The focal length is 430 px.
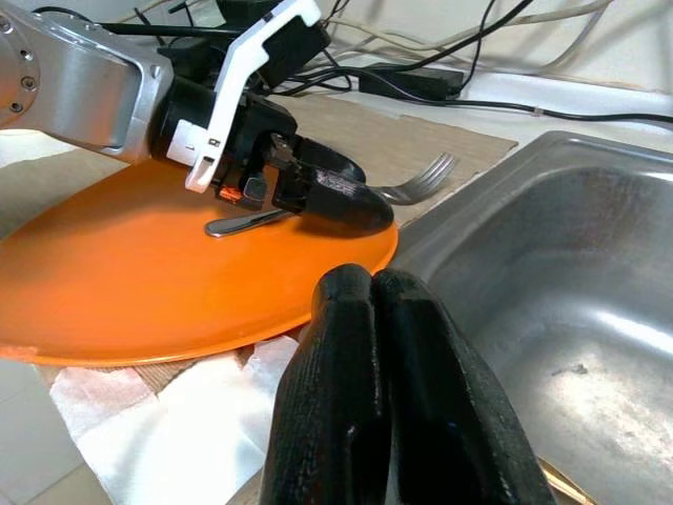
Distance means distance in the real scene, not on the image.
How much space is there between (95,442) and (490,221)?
0.286 m

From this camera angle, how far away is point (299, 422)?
6.0 centimetres

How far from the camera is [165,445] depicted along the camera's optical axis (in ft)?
0.537

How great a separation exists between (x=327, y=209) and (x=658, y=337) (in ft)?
1.300

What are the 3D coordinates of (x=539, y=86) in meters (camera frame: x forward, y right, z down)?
(0.513, 0.252, -0.195)

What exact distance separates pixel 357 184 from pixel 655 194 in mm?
312

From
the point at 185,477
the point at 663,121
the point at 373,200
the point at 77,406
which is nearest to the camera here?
the point at 185,477

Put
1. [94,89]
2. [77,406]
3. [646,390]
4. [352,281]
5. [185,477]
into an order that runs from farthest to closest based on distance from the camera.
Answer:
[646,390] > [94,89] > [77,406] > [185,477] > [352,281]

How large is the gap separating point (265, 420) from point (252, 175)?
131 millimetres

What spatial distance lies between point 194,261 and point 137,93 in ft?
0.320

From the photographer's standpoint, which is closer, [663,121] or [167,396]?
[167,396]

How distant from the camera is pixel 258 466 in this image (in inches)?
6.11

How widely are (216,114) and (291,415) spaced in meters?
0.188

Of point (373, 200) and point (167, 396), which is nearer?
point (167, 396)

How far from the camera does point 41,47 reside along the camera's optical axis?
0.185 m

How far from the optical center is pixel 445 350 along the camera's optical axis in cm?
6.7

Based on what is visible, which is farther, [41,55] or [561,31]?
[561,31]

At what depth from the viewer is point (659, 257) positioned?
403 millimetres

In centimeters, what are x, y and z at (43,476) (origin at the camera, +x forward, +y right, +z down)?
(97.2, -68.6, 54.4)

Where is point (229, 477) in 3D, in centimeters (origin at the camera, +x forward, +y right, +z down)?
(15.3, -3.9, 8.6)

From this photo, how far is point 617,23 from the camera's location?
0.443 metres

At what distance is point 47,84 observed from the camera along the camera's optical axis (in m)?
0.191

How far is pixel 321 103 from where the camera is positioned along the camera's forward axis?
1.847ft
